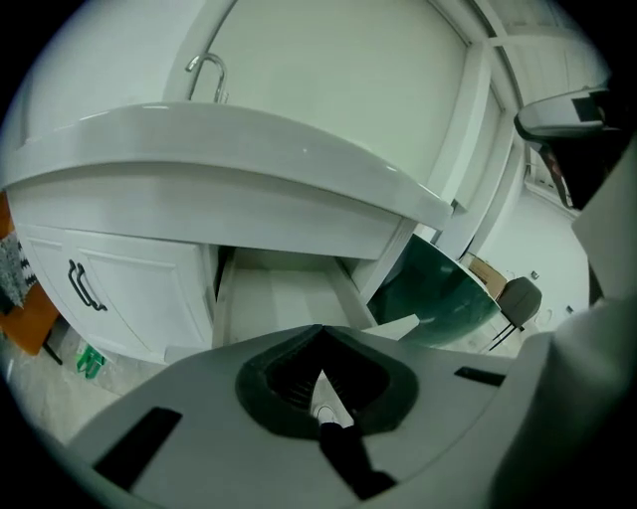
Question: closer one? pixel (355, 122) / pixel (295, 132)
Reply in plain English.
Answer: Pixel (295, 132) is closer.

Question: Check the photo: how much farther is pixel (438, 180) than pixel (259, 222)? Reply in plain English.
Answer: Around 73.5 cm, I think.

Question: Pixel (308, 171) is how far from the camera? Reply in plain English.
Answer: Depth: 12.3 cm.

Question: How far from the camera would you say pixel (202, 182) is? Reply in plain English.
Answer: Close to 12.5 cm.

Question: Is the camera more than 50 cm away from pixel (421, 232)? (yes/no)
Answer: yes

